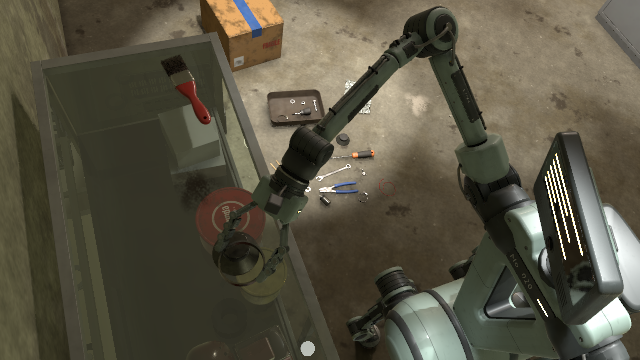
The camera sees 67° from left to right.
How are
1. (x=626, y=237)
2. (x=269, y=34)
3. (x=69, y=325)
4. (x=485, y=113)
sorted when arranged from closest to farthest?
(x=69, y=325) → (x=626, y=237) → (x=269, y=34) → (x=485, y=113)

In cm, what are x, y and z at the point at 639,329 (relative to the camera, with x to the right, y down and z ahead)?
(131.3, 61.5, 198.9)

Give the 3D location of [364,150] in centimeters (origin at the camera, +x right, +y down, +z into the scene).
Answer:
(20.7, -13.8, 225.5)

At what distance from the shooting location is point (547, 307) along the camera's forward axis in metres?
0.902

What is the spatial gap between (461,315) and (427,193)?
39.90 inches

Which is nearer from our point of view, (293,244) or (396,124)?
(293,244)

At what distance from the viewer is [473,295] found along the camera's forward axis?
3.739ft

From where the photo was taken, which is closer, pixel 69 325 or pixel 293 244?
pixel 69 325

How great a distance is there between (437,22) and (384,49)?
5.785ft

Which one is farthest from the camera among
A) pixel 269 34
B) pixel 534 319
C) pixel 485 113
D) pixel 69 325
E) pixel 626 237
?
pixel 485 113

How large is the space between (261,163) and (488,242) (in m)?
0.530

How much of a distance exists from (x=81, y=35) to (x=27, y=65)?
107.2 centimetres

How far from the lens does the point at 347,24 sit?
266.4 centimetres

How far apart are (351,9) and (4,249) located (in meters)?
2.282

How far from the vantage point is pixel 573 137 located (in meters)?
0.739

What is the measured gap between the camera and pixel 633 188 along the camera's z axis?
2.354 metres

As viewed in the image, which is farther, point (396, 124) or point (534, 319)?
point (396, 124)

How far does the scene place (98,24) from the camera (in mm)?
2426

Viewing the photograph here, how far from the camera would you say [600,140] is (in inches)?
97.74

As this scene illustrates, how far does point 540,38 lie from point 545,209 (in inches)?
92.50

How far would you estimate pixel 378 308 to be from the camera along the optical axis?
1.566 m

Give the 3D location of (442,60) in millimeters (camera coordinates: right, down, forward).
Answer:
(238, -232, 938)

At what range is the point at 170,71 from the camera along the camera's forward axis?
47.24 inches
